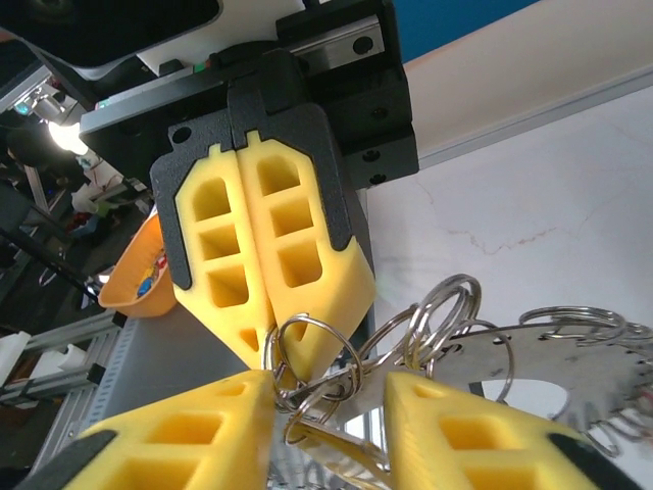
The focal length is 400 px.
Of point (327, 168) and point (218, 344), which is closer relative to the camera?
point (327, 168)

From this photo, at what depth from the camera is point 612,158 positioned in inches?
19.36

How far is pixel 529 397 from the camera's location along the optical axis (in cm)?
37.1

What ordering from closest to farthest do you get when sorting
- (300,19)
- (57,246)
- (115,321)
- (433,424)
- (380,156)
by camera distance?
(433,424) → (300,19) → (380,156) → (115,321) → (57,246)

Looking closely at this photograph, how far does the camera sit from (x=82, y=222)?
3184 mm

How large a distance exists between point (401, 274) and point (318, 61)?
0.433 meters

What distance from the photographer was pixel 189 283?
4.18 inches

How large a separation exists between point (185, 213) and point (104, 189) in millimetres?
1317

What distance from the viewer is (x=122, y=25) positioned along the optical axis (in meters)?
0.093

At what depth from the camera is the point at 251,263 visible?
10.4 cm

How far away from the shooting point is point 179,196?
0.364 feet

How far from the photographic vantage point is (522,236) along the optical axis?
48.3 cm

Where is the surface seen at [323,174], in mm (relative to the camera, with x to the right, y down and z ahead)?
(0, -18, 103)

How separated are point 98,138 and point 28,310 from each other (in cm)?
355.4

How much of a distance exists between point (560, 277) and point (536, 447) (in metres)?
0.431

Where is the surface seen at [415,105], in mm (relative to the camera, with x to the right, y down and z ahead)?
(155, -236, 677)

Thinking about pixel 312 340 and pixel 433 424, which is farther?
pixel 312 340
